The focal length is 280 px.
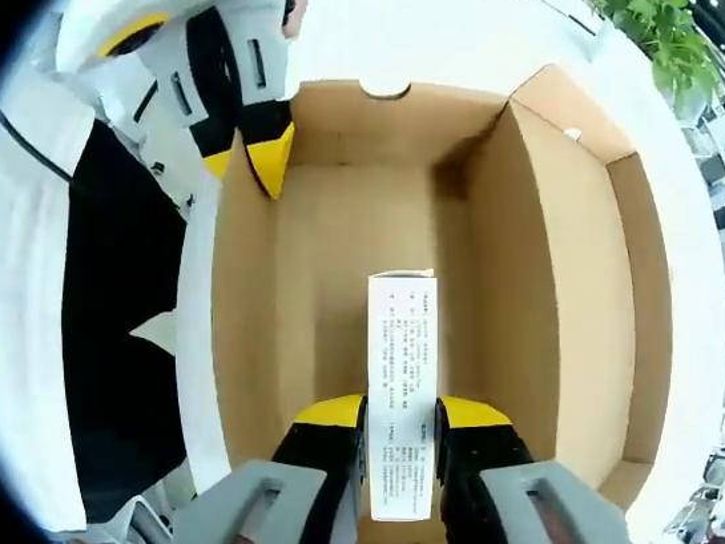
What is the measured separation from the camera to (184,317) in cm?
18.9

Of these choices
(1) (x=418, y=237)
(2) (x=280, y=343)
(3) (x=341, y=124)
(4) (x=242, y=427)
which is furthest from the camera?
(1) (x=418, y=237)

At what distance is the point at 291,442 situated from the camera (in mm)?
72

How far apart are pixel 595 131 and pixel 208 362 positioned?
34.8 centimetres

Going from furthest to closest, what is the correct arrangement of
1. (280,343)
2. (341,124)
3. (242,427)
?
(280,343)
(341,124)
(242,427)

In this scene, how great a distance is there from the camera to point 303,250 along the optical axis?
199 millimetres

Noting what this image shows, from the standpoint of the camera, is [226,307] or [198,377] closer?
[226,307]

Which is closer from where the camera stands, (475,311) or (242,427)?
(242,427)

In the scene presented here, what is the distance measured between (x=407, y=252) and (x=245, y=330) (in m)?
0.124

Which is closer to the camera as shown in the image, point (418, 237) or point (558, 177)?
point (558, 177)

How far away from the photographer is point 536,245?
0.123 metres

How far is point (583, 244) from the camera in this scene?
0.130m

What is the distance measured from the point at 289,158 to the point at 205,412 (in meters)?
0.207

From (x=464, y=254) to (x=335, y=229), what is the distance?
3.88 inches

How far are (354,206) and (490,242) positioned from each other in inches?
3.99

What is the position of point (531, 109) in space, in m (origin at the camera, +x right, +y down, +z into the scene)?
(0.107, -0.107, 0.136)

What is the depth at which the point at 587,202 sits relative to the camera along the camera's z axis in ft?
0.470

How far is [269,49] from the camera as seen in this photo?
0.299ft

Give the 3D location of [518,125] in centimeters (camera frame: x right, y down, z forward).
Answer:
(8.7, -8.6, 12.8)

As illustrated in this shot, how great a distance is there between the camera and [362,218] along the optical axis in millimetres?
206

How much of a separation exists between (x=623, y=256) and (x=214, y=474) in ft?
1.268

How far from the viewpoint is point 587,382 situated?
113 mm

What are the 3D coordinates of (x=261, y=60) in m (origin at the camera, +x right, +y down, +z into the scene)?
(-0.049, -0.095, 0.095)
